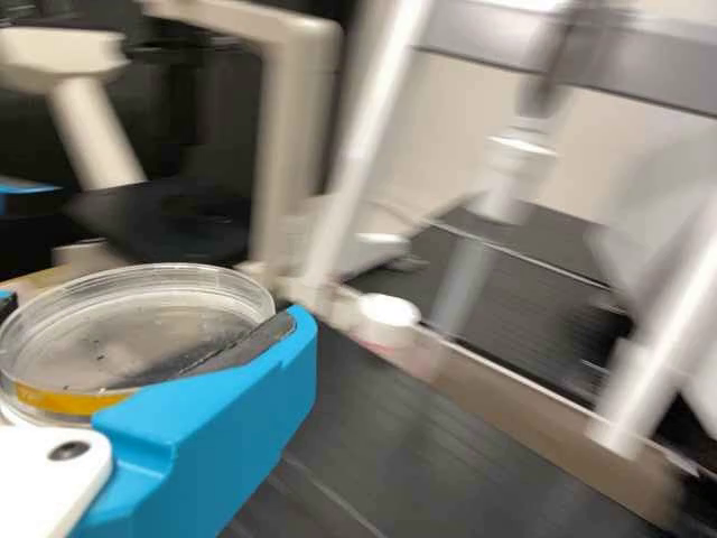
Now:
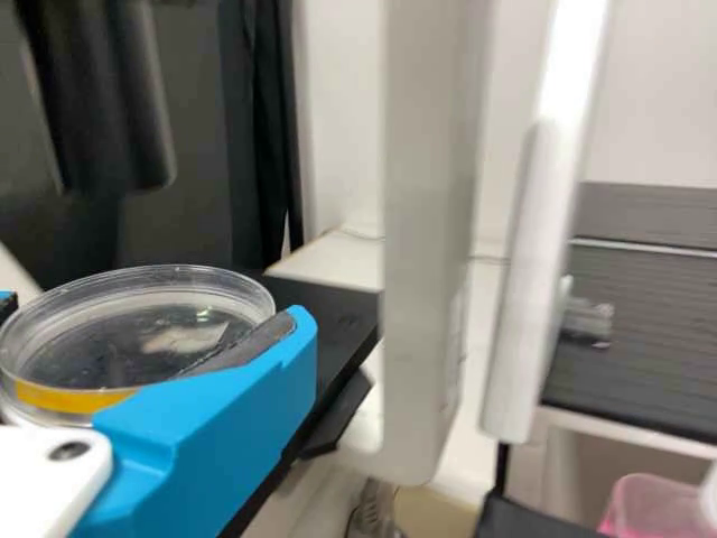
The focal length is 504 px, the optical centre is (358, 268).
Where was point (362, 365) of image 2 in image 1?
[260, 250]
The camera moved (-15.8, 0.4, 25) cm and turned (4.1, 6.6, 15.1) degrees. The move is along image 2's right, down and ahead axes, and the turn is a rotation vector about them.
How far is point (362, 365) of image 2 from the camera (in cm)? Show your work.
Match in image 1: (260, 250)
Lens distortion: small
With the camera's turn undone = (260, 250) rotated by (-4.1, -6.6, -15.1) degrees = (202, 320)
Shift in x = 202 - 362 = -160 px
Pixels from centre = 202 - 358 = -156 px
Depth = (focal length * move right - pixels from centre * move ahead) / shift = (504 * (-15.8) - (-156) * 25) / (-160) = (-7963.2 - (-3900)) / (-160) = -4063.2 / (-160) = 25.4 cm
